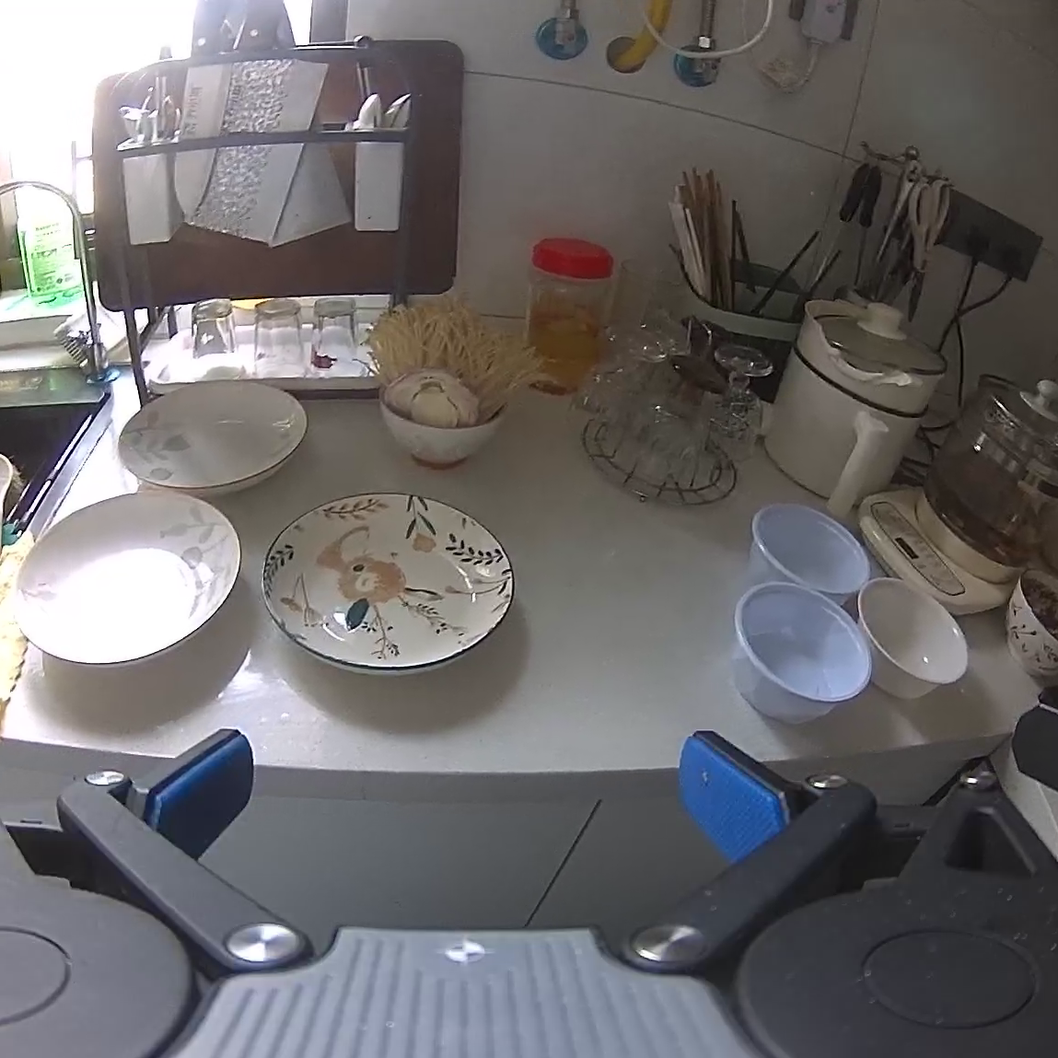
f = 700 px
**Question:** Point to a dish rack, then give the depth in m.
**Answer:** 262,140, 0.51 m

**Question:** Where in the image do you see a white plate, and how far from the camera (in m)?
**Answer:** 125,576, 0.50 m

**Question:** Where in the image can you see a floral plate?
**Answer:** 388,580

